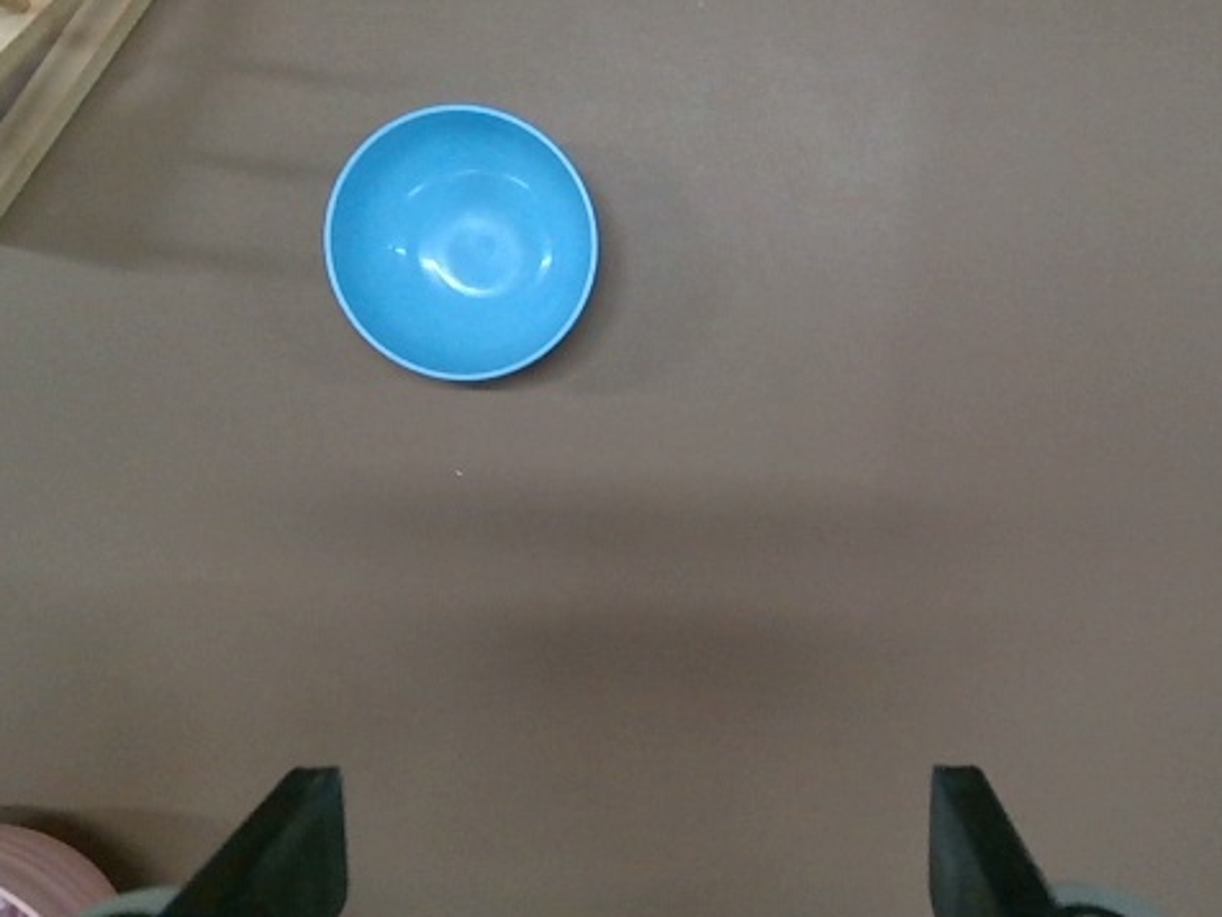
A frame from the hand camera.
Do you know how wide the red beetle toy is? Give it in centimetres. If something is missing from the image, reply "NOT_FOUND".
NOT_FOUND

